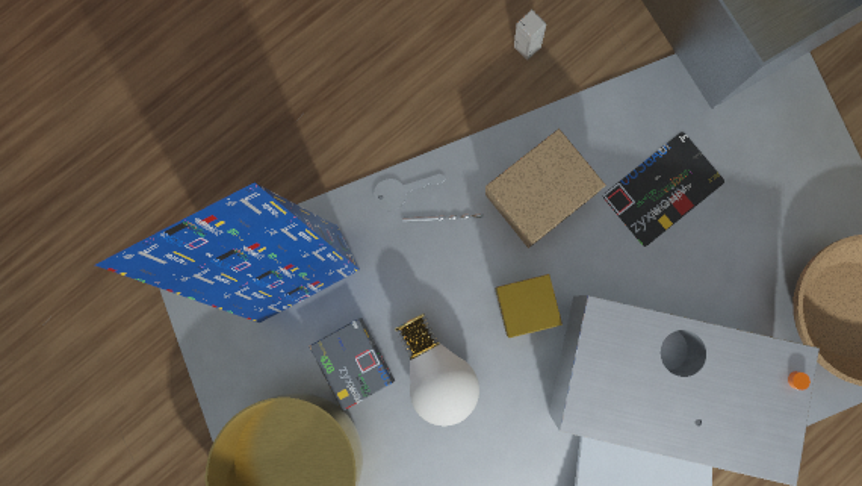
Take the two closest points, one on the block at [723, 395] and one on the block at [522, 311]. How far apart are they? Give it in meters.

0.010 meters.

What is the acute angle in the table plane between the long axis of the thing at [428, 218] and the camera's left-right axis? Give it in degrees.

3°.

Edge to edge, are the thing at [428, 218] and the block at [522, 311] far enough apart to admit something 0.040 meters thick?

Yes.

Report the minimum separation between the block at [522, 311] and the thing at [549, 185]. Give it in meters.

0.024 meters.

